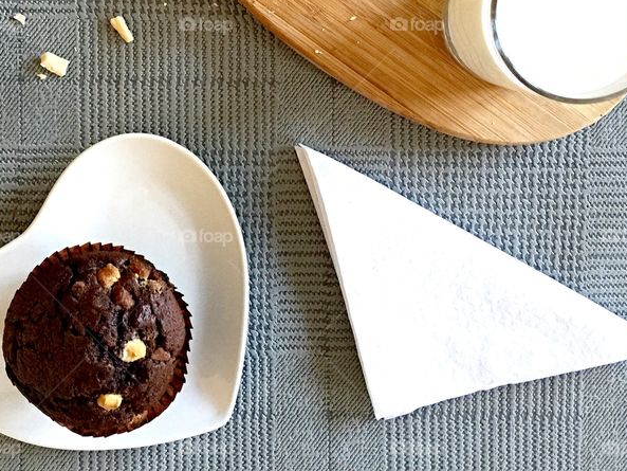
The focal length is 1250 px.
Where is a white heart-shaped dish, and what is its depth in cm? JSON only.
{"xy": [144, 223], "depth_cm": 51.2}
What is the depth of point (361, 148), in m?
0.522
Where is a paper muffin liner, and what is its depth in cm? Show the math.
Position in the image: (179, 362)
Edge pixels: (96, 243), (164, 409)
Size in the image = √((164 − 96)² + (409 − 243)²) = 179 px
Physical size ≈ 7.0 cm
Distance from the camera = focal length × physical size ÷ size in the image = 1250 × 7.0 ÷ 179 = 48.9 cm
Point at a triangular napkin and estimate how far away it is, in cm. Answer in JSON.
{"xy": [449, 302], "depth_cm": 51.1}
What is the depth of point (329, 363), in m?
0.525
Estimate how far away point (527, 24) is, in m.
0.469
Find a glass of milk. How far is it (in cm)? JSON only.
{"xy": [564, 12], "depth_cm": 47.0}
